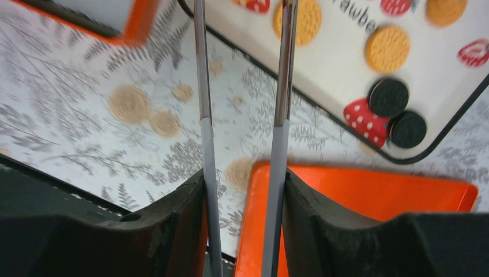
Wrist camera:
Question: Am I to the right of the white strawberry tray near <443, 72>, meaning I should slide left? Reply YES or NO.
Answer: NO

Question: Is the swirl near <130, 105> left or right of the robot hand?
Answer: left

Question: State the distance between the gripper fingertips and the round cookie near <387, 46>. In inches, please. Digits only.
Answer: 8.8

Question: Depth reading at the white strawberry tray near <443, 72>? In inches, please. Digits only.
Answer: 11.5

